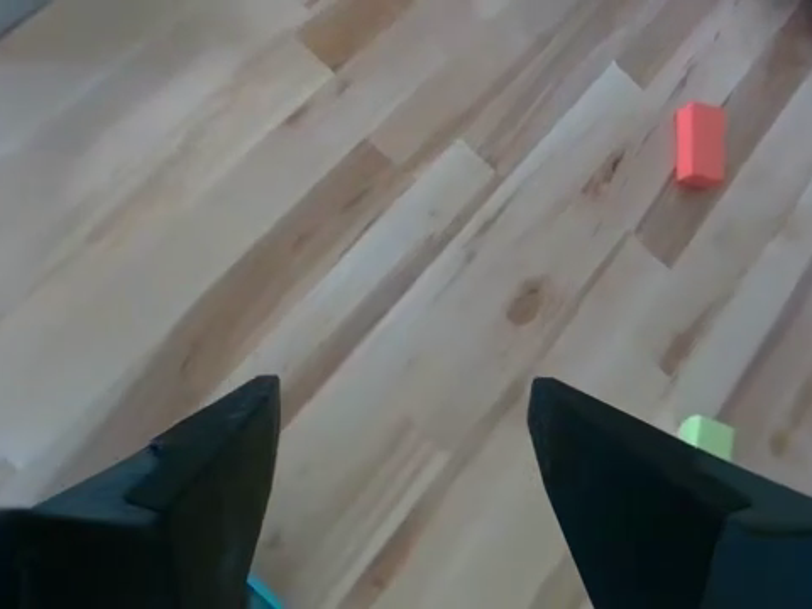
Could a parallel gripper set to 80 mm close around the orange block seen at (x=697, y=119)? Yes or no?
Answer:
Yes
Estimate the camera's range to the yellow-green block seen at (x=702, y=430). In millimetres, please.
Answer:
355
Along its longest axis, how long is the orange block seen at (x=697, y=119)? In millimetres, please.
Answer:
64
